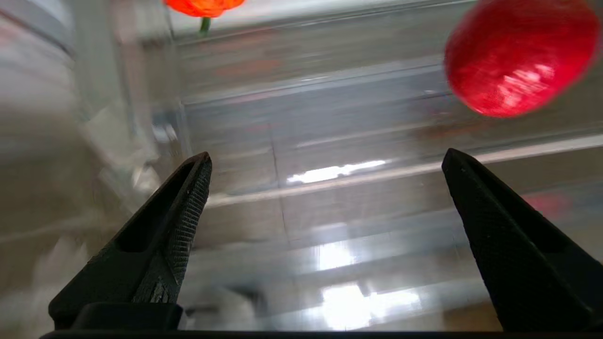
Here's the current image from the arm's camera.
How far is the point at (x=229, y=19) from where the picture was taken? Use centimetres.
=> 29.8 centimetres
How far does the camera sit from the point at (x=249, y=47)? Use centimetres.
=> 30.2 centimetres
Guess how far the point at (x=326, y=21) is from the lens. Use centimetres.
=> 29.9 centimetres
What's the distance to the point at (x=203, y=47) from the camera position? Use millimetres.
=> 300 millimetres
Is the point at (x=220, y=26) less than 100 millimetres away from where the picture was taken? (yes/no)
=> no
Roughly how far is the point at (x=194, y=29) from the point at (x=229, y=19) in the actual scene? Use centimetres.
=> 3.6 centimetres
